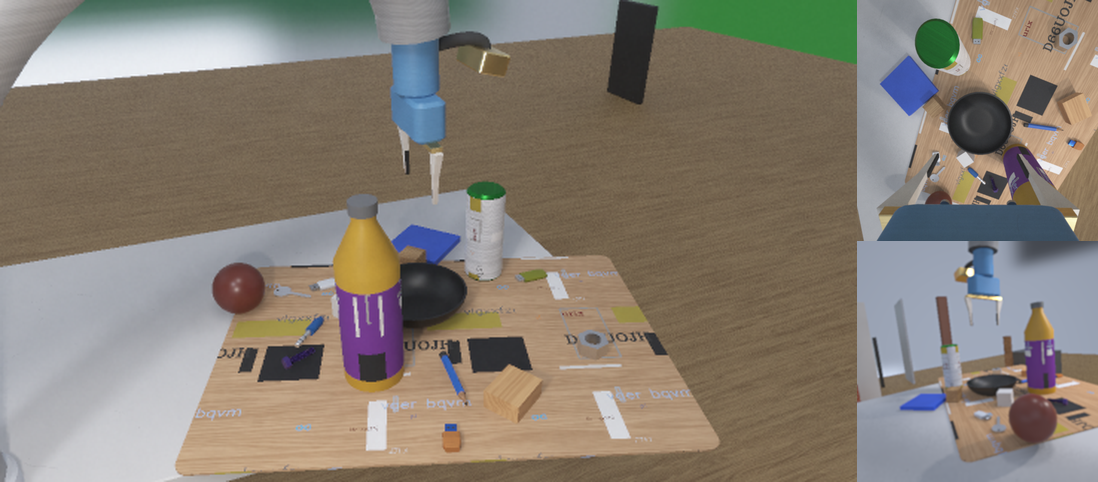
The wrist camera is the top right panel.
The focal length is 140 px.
how far the cube at [934, 106] from the spot at [945, 55]
(in millimeters)
139 millimeters
How far away from the viewer does the cube at [934, 106] sit in millimeters?
281 millimeters
which is deeper the block at [965, 158] or the can at [941, 47]
The block
Give me the depth of the plug at [975, 174]. (in millimeters)
338 millimeters
Looking at this photo, what's the depth of the tile at [909, 86] in millimeters?
295 millimeters
530 millimeters: is the bowl at [980, 123] farther than that from the camera?
No
Can you measure the spot at [1085, 186] to the bowl at [980, 123] in millimeters?
1201 millimeters
How far is the spot at [967, 159] from me, looking through this camera in millimeters?
308 millimeters
